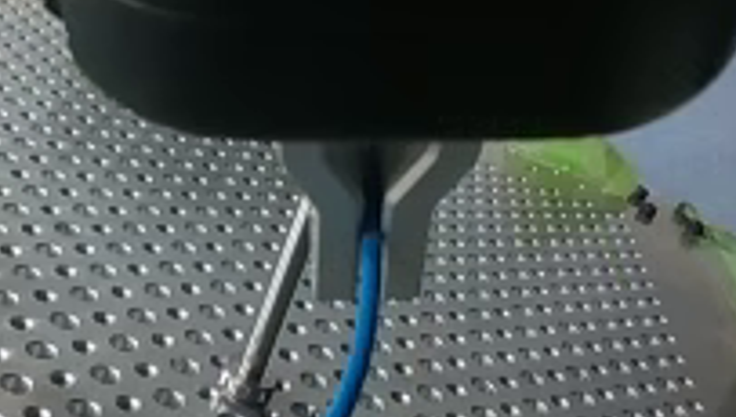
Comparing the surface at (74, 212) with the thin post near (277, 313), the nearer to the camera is the thin post near (277, 313).
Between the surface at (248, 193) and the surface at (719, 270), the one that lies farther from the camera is the surface at (719, 270).
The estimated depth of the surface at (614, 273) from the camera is 56 centimeters.
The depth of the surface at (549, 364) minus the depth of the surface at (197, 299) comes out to 6 centimeters.
